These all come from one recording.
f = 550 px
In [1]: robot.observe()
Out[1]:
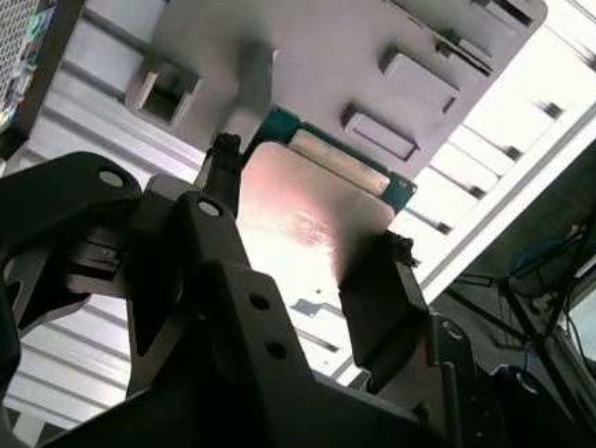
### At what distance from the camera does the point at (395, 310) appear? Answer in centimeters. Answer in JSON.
{"answer_cm": 13}

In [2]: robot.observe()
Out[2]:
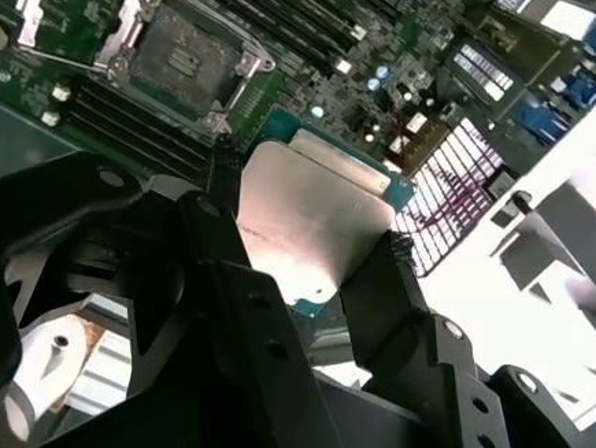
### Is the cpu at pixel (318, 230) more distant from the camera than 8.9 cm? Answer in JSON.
{"answer": true}

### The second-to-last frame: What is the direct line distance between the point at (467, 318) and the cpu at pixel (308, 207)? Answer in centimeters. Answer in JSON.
{"answer_cm": 160}

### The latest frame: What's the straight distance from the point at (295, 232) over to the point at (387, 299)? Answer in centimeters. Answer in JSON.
{"answer_cm": 3}

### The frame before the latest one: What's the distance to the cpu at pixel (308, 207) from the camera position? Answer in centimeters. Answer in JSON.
{"answer_cm": 14}

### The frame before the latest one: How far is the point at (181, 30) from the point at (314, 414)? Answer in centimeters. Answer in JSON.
{"answer_cm": 34}

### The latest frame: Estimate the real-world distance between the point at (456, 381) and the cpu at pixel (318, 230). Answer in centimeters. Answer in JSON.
{"answer_cm": 6}

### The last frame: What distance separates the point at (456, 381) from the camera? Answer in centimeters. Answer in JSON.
{"answer_cm": 10}

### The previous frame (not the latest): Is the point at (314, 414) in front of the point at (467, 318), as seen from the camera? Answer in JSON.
{"answer": true}

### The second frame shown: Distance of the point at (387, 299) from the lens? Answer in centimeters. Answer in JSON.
{"answer_cm": 14}

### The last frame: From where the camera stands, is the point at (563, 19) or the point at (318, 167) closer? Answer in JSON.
{"answer": "point at (318, 167)"}

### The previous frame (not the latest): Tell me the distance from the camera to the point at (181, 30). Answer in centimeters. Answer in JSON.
{"answer_cm": 37}

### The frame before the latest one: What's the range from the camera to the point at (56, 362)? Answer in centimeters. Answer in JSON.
{"answer_cm": 53}

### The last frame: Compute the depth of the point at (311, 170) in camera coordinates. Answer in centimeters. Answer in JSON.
{"answer_cm": 14}

